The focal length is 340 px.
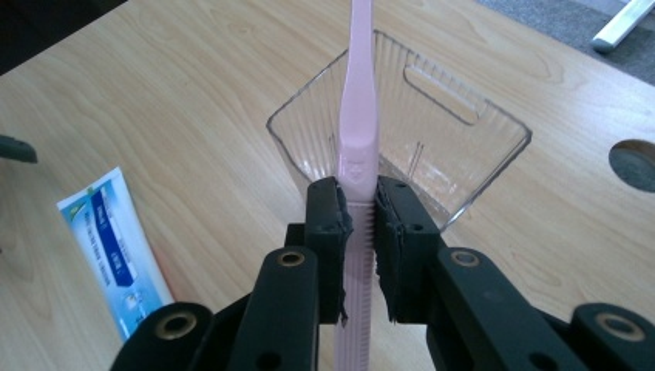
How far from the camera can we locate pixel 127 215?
27.0cm

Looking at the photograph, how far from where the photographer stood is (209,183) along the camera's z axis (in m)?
0.297

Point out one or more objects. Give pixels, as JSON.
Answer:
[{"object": "pink toothbrush", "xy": [359, 116]}]

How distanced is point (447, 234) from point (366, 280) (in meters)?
0.182

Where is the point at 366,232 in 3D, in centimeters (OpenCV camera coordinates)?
(1.2, 1.3, 9.5)

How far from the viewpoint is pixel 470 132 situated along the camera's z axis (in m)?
0.194

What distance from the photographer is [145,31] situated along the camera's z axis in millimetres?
395

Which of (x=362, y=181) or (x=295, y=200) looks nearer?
(x=362, y=181)

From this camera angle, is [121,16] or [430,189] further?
[121,16]

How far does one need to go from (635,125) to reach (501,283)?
1.073 ft

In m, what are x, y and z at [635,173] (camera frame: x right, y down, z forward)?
(0.255, -0.010, 0.274)

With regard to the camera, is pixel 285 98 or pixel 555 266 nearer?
pixel 555 266

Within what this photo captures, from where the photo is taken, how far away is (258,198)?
0.937 feet

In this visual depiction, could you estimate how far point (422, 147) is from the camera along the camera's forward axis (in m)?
0.247

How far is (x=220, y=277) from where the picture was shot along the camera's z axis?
0.850 ft

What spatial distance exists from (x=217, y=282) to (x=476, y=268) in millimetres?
228

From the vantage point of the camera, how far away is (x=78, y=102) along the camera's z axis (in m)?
0.355

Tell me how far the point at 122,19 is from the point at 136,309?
36.7cm
